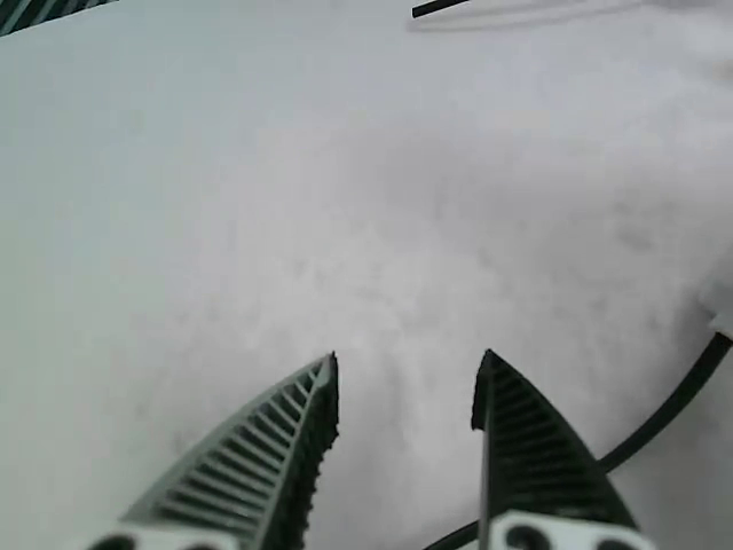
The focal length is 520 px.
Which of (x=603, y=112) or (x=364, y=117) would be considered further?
(x=364, y=117)

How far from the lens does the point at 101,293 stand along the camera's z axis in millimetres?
215

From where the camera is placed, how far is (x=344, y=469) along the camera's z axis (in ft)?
0.522

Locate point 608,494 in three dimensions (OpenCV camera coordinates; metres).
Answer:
(0.040, 0.035, 0.082)

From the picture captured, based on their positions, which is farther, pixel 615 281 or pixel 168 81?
pixel 168 81

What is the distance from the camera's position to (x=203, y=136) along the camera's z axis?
23.9cm

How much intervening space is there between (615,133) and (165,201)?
182mm

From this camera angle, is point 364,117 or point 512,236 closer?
point 512,236

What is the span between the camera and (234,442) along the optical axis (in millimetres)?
93

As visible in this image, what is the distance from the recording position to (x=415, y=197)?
0.643ft

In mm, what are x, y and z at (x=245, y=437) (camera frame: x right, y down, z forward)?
(-20, 31, 95)

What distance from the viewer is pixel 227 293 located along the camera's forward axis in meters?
0.199

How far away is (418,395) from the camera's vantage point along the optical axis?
163mm

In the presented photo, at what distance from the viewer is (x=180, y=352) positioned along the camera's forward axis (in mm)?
193

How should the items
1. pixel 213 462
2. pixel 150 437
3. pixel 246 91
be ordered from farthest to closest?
pixel 246 91 → pixel 150 437 → pixel 213 462

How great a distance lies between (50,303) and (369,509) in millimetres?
158

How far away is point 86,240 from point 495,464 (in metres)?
0.206

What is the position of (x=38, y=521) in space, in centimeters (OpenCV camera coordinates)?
(-10.7, 8.6, 17.6)

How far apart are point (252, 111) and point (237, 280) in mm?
84

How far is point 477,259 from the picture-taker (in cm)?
17.9

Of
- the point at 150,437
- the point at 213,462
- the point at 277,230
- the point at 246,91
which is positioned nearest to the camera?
the point at 213,462

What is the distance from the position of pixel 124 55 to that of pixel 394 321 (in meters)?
0.223

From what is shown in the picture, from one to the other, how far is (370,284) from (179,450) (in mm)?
86
